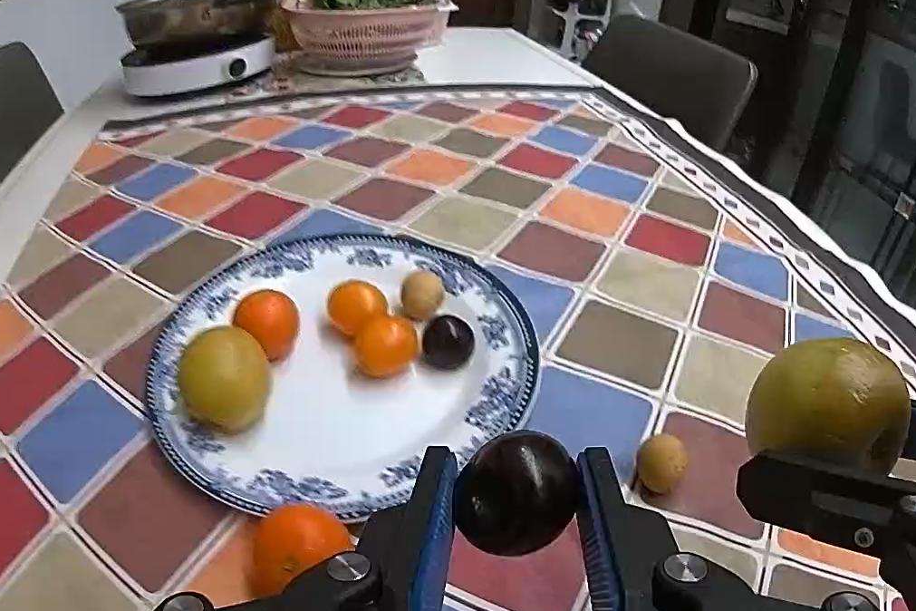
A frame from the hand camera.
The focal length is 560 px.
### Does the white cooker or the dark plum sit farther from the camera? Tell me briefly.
The more distant is the white cooker.

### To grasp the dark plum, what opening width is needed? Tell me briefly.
That'd be about 0.028 metres.

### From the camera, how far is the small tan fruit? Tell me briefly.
Somewhere near 0.246 metres.

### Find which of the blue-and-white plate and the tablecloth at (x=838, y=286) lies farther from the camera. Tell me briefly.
The tablecloth, it's more distant.

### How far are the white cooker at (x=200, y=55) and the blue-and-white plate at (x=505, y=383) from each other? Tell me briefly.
approx 0.654 metres

